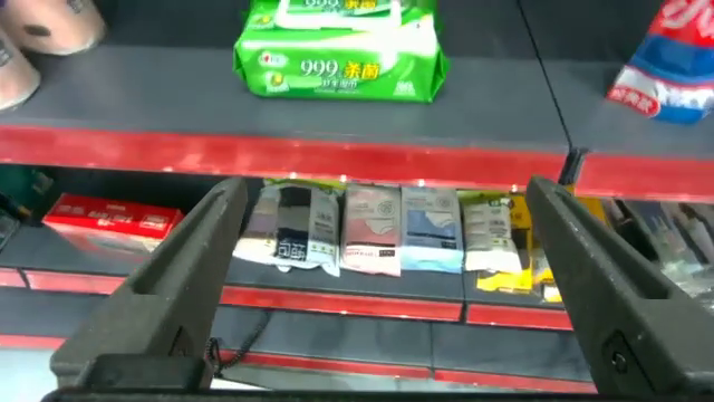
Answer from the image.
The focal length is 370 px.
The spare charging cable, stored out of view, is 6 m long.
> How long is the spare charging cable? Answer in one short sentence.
The spare charging cable is 6 m long.
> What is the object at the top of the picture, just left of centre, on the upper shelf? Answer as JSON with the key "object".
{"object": "green pack of wipes"}
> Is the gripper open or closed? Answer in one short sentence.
The gripper is open.
> Is the gap between the camera and the point at column 427, row 343 smaller than 200 cm? Return a boolean.
True
> Estimate the camera's range to the point at column 437, row 318. Use cm.
71.6 cm
> Of the point at column 190, row 180 and the green wipes @ column 339, row 50, which is a longer way from the camera?
The point at column 190, row 180
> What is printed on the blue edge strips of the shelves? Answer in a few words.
The edge strips are red, not blue.
> I'd like the distance from the camera to the point at column 326, row 220. Use cm.
74.8 cm
